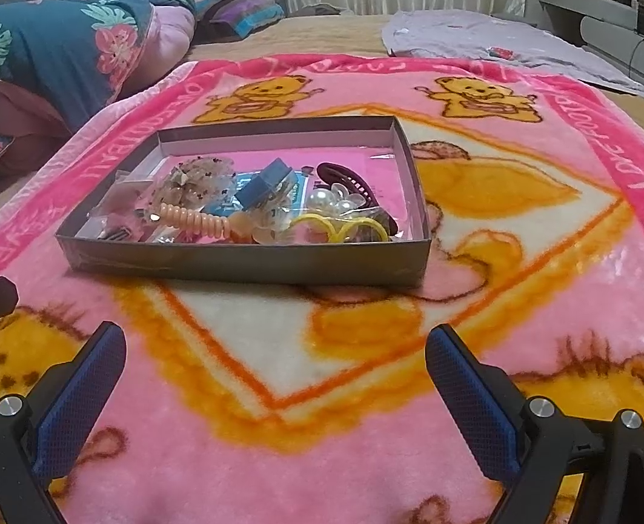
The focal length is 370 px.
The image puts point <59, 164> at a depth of 46.4cm.
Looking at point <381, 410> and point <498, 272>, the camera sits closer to point <381, 410>.
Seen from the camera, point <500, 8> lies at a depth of 206.2cm.
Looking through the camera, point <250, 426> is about 18.1cm away.
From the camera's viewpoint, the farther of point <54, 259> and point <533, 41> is point <533, 41>.
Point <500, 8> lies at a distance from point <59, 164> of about 293.5cm.
